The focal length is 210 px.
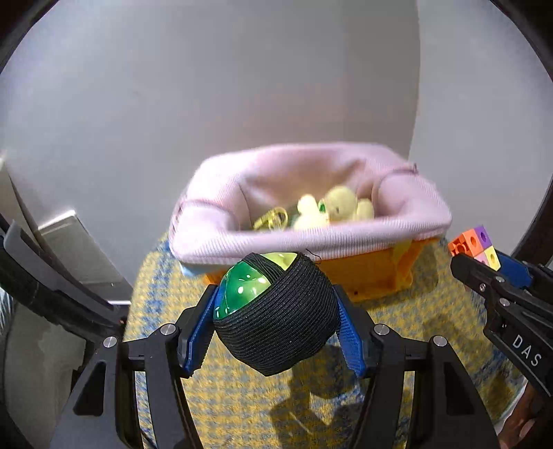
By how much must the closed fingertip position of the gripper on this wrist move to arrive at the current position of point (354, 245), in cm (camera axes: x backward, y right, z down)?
(-3.3, 6.6, -2.6)

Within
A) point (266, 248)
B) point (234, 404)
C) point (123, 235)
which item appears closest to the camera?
point (266, 248)

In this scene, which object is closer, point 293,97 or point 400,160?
point 400,160

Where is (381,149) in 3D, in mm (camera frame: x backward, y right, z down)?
(-281, 167, -131)

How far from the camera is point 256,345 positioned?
0.080 m

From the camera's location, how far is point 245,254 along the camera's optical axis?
0.537 feet

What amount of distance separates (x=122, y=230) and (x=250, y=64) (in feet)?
1.659

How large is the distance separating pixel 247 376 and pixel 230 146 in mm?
379

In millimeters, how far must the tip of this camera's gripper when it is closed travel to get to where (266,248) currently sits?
41

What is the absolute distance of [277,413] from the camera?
0.175 m

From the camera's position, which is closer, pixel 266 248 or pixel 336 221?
pixel 266 248

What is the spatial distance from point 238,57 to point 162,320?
17.20 inches

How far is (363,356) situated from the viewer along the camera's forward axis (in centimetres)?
6.0

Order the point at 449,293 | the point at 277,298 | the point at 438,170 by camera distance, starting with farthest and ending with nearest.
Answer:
the point at 438,170
the point at 449,293
the point at 277,298

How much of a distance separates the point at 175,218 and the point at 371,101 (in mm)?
411

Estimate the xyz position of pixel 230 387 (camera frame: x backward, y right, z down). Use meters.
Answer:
(-0.201, -0.051, 0.183)

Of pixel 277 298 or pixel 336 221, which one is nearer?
pixel 277 298

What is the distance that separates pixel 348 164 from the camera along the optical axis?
0.289 meters

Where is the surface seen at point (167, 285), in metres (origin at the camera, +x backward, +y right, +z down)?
(-0.313, -0.174, 0.084)

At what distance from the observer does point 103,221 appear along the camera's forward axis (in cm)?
44.0

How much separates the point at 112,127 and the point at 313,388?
546 millimetres

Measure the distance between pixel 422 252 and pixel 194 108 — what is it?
1.558ft

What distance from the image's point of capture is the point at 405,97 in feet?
1.050

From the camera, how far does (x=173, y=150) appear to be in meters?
0.360

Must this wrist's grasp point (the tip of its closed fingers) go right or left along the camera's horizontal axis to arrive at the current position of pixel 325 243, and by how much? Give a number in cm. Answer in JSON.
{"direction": "right", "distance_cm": 4.1}

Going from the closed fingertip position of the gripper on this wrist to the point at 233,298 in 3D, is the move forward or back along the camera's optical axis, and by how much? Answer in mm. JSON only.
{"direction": "back", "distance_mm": 44}

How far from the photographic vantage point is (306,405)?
0.590ft
